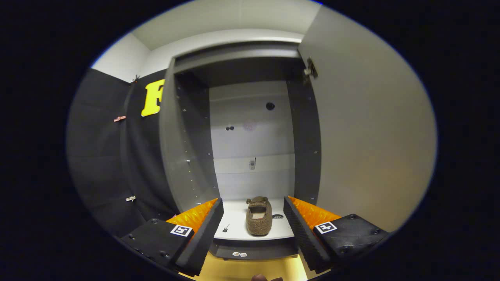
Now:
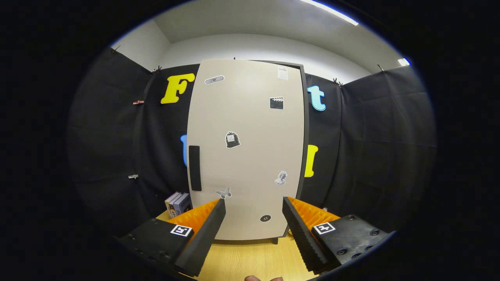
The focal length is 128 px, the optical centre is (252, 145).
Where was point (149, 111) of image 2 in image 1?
[132, 126]
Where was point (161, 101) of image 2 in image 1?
[142, 113]
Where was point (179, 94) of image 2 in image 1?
[160, 103]
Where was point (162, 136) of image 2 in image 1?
[148, 151]
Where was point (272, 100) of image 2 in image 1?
moved
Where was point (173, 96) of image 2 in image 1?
[153, 106]
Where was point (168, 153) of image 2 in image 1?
[159, 170]
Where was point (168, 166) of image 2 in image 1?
[162, 185]
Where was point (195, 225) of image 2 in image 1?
on the gripper
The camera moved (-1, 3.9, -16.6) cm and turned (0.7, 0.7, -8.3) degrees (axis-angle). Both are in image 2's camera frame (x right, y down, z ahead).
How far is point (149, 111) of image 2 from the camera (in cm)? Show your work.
Match in image 1: (132, 126)
Lens distortion: too large to triangulate
Estimated depth ≈ 77.4 cm
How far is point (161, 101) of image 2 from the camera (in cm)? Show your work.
Match in image 1: (142, 113)
Lens distortion: too large to triangulate
Estimated depth ≈ 80.7 cm
